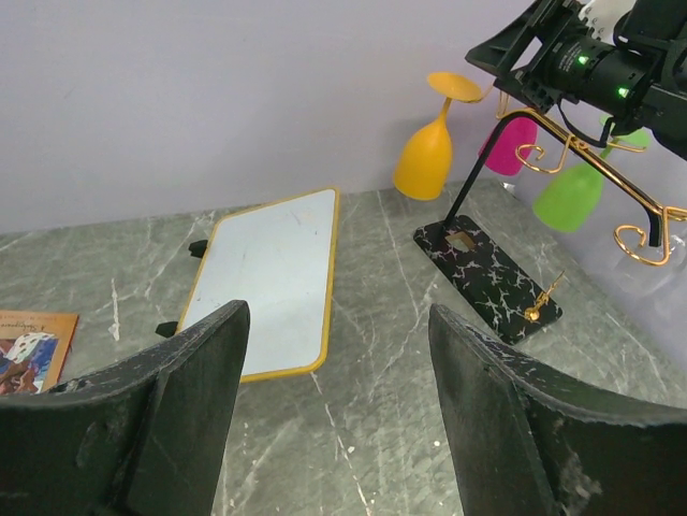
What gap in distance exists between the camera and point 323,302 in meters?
0.47

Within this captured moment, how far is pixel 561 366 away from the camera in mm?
652

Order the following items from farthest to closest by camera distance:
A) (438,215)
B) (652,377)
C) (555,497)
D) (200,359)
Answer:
(438,215) > (652,377) > (200,359) > (555,497)

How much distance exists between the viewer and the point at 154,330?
551 mm

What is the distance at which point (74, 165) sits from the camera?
22.57 inches

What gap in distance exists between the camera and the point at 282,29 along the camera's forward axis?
548 millimetres

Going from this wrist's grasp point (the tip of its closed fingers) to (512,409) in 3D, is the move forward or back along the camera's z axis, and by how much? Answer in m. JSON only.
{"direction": "back", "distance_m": 0.061}

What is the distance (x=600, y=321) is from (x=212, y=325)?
79.2 cm

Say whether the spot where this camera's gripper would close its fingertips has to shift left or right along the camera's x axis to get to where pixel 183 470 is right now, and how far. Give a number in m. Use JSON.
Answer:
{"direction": "left", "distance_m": 0.039}

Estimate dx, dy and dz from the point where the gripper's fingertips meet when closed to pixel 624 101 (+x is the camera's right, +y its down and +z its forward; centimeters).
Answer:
(26.3, -16.8, 24.0)

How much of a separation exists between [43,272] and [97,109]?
236 millimetres

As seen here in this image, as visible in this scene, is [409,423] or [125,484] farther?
[409,423]

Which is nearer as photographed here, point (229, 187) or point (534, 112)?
point (534, 112)

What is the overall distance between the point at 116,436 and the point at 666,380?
33.33 inches

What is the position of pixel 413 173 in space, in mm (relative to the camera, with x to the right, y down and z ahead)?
(106, -130, 627)

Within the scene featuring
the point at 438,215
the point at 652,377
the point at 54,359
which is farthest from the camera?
the point at 438,215

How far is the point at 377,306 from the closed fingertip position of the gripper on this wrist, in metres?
0.51

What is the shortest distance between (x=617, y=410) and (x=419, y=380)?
1.756 ft

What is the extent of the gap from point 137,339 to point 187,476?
0.49 metres

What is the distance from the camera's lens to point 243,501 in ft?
1.45

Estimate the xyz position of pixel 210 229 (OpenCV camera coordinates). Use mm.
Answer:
(-217, -52, 694)

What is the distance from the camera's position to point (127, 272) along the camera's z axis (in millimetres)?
602

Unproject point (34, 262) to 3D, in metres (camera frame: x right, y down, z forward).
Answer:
(-0.430, 0.003, 0.581)

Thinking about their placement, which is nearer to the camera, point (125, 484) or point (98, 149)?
point (125, 484)

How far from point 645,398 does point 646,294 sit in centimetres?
21.8

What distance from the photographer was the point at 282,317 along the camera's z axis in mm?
477

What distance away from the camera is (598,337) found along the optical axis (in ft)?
2.34
